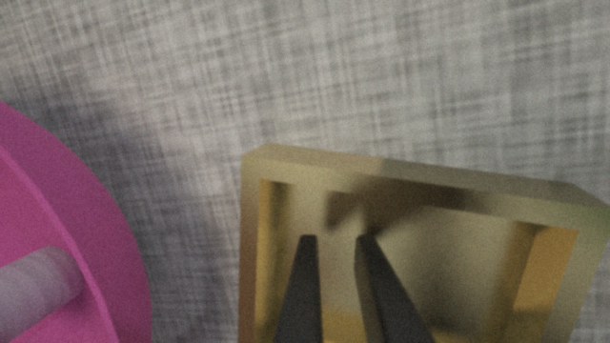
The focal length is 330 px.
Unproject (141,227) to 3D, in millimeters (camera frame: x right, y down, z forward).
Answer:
(-79, 27, 158)

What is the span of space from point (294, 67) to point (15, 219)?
172mm

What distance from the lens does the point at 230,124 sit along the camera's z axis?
0.429ft

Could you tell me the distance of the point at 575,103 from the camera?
3.89 inches

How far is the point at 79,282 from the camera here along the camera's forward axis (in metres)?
0.17

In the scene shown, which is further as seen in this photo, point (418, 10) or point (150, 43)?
point (150, 43)

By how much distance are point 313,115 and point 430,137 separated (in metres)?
0.04

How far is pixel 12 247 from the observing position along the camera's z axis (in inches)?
7.12

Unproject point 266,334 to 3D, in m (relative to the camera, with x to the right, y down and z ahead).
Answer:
(-0.017, 0.071, 0.142)

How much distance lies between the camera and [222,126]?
132mm

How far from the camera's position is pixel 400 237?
0.398 ft

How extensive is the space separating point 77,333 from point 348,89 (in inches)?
7.78

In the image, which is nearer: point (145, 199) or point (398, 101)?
point (398, 101)

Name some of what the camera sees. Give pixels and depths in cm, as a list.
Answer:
- tray [424, 245]: 12.0 cm
- cylinder [35, 289]: 15.0 cm

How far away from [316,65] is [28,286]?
0.528 ft

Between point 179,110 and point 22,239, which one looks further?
point 22,239

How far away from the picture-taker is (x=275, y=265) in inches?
5.49

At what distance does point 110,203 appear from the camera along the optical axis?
121 mm
